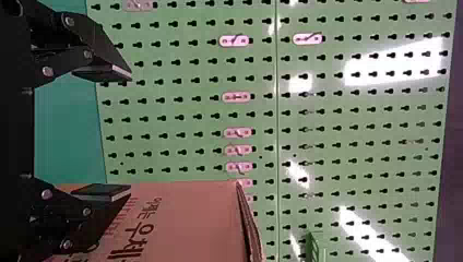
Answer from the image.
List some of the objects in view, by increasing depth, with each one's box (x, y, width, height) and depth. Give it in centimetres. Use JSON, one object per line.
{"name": "pink pegboard hook", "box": [218, 34, 32, 14], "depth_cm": 62.1}
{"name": "pink pegboard hook", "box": [293, 32, 30, 13], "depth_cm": 62.5}
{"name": "green metal pegboard", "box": [88, 0, 189, 257], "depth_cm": 64.4}
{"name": "pink pegboard hook", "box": [222, 92, 29, 12], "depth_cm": 64.5}
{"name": "green metal pegboard", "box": [277, 0, 179, 262], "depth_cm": 64.9}
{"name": "pink pegboard hook", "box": [224, 128, 29, 11], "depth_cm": 66.1}
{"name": "pink pegboard hook", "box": [225, 144, 27, 12], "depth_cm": 66.9}
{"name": "pink pegboard hook", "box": [226, 162, 27, 13], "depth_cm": 67.9}
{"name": "pink pegboard hook", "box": [238, 179, 15, 10], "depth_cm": 68.9}

